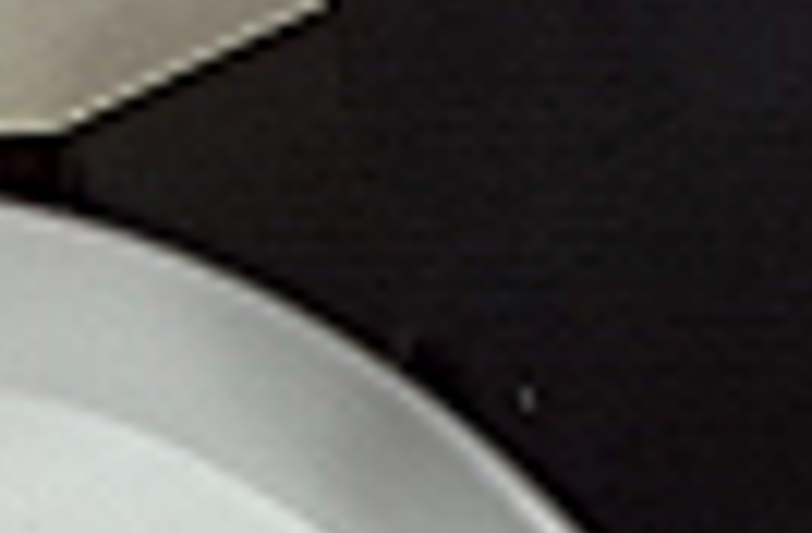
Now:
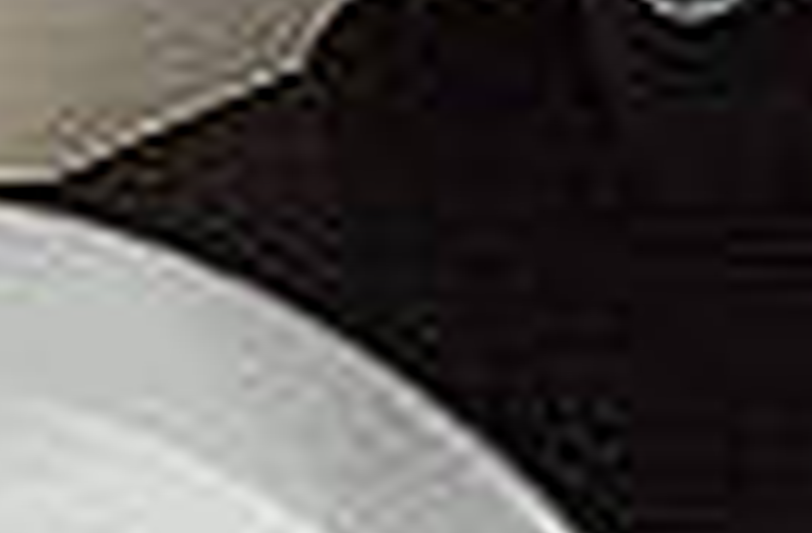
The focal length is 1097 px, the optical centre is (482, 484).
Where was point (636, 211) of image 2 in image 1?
[652, 144]
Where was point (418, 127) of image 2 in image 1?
[429, 63]
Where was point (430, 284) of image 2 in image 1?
[443, 222]
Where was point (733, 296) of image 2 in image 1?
[751, 229]
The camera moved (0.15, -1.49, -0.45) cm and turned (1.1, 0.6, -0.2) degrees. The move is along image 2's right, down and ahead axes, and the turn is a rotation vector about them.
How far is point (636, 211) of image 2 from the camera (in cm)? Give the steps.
Match in image 1: (652, 144)
Lens distortion: small
Without the rotation = (652, 144) rotated by (-1.1, -0.6, 0.2) degrees = (640, 168)
Disparity in y = 168 - 211 = -43 px
Pixels from centre = 168 - 484 = -316 px
Depth = (focal length * move down - pixels from centre * move ahead) / disparity = (1097 * (-1.49) - (-316) * (-0.45)) / (-43) = (-1634.53 - 142.2) / (-43) = -1776.73 / (-43) = 41.3 cm
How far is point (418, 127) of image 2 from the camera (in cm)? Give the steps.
Match in image 1: (429, 63)
Lens distortion: small
Without the rotation = (429, 63) rotated by (-1.1, -0.6, 0.2) degrees = (419, 87)
Disparity in y = 87 - 127 = -40 px
Pixels from centre = 87 - 484 = -397 px
Depth = (focal length * move down - pixels from centre * move ahead) / disparity = (1097 * (-1.49) - (-397) * (-0.45)) / (-40) = (-1634.53 - 178.65) / (-40) = -1813.18 / (-40) = 45.3 cm
